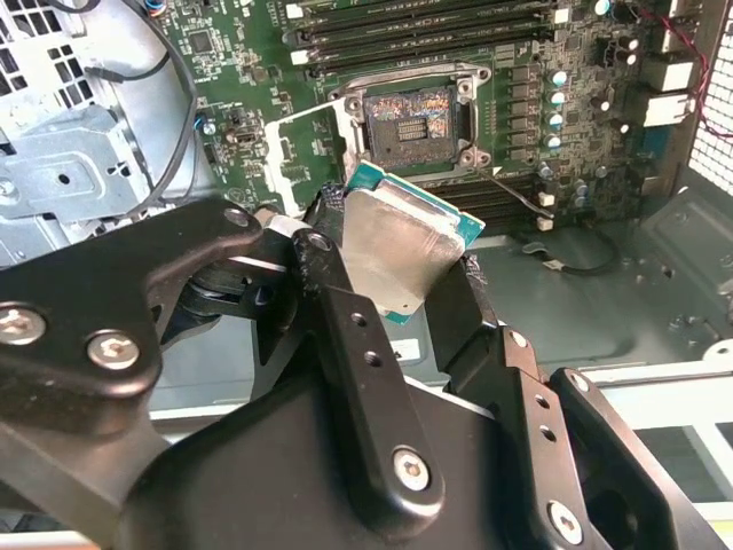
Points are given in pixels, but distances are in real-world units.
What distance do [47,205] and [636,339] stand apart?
332mm

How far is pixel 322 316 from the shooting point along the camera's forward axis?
0.283 ft

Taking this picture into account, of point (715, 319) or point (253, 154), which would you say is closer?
point (715, 319)

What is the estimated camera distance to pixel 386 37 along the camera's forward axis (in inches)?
10.58

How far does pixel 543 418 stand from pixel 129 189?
0.766ft

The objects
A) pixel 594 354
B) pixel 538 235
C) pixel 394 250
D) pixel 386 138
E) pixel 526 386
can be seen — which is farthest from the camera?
pixel 538 235

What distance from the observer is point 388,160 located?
31.2cm

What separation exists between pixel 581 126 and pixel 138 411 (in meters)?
0.317

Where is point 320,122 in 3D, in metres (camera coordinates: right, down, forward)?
(-0.029, -0.100, 0.301)

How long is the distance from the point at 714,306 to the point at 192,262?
0.828 feet

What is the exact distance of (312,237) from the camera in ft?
0.373

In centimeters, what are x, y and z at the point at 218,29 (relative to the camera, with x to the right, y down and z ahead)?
(-8.7, -14.6, 27.0)

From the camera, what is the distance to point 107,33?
284 mm

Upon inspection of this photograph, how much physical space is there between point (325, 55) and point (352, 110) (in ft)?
0.117

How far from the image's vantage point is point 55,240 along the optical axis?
0.263m

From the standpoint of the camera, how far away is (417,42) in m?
0.271

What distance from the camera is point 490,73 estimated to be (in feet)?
0.918

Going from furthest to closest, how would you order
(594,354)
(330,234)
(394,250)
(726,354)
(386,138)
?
(386,138) > (594,354) > (726,354) > (394,250) > (330,234)

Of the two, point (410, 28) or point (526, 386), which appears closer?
point (526, 386)

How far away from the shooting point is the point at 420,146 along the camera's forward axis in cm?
30.5

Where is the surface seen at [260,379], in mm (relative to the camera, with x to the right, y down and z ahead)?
(-23, 24, 103)

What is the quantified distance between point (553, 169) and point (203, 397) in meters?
0.270

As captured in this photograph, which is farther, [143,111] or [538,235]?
[538,235]
